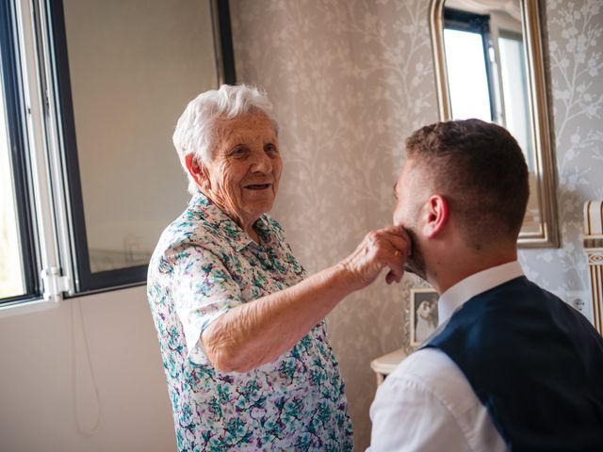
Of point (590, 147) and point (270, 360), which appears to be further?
point (590, 147)

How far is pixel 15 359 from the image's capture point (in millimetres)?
2062

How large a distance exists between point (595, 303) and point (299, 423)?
1255 millimetres

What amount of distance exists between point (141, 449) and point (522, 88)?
6.55 ft

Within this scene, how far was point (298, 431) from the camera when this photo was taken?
4.74 feet

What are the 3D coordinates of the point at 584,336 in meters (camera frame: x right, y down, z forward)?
(0.46, 0.18, 1.04)

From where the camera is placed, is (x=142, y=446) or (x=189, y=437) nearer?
(x=189, y=437)

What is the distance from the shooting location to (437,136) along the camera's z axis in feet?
3.43

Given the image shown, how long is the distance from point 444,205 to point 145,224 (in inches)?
66.1

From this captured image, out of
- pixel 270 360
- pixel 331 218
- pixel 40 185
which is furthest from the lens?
pixel 331 218

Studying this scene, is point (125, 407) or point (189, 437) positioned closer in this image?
point (189, 437)

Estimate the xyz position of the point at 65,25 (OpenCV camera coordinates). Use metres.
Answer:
(-0.82, -0.70, 2.21)

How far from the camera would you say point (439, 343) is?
93 cm

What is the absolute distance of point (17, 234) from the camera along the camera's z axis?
2215 millimetres

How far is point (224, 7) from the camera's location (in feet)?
9.33

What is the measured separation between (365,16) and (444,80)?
0.55m

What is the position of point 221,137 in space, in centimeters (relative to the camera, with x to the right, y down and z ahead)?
(-20, -22, 158)

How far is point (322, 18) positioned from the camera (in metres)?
2.93

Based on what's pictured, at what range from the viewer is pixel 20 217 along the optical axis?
220cm

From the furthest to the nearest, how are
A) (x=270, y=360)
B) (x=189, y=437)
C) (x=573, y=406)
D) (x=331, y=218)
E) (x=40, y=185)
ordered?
1. (x=331, y=218)
2. (x=40, y=185)
3. (x=189, y=437)
4. (x=270, y=360)
5. (x=573, y=406)

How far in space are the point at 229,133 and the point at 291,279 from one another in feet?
1.31

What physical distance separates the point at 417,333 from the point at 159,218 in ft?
3.80

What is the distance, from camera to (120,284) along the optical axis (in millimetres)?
2357
